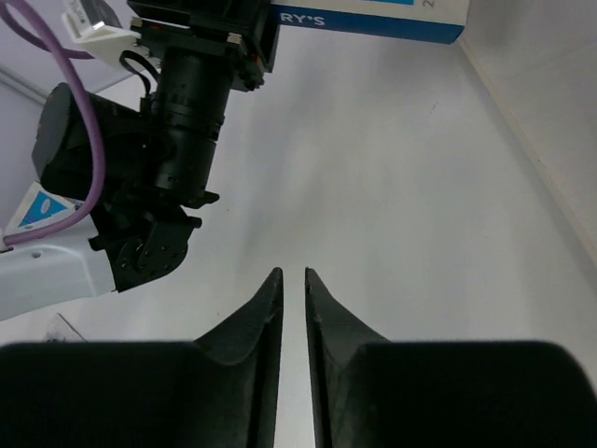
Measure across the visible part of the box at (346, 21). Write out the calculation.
Physical size: about 14.2 cm
Edges: (281, 21), (465, 21)
Size in the image = 465 - 281 = 184 px
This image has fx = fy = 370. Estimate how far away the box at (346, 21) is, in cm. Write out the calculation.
Distance from the camera = focal length * physical size / size in the image = 370 * 14.2 / 184 = 28.6 cm
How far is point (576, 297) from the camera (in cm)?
28.1
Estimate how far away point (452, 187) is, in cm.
35.4
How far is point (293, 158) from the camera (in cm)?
46.2
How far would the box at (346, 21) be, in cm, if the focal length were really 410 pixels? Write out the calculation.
Distance from the camera = focal length * physical size / size in the image = 410 * 14.2 / 184 = 31.6 cm
